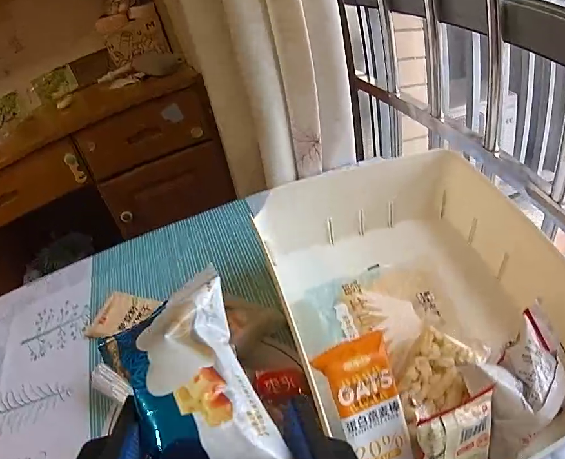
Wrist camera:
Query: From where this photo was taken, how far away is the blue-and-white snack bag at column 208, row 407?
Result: 9 cm
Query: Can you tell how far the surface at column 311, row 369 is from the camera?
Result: 24 cm
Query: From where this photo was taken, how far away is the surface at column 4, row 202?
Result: 88 cm
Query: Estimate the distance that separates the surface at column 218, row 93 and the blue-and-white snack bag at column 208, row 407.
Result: 50 cm
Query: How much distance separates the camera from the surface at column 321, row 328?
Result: 33 cm
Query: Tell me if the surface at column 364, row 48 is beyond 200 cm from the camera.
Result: No
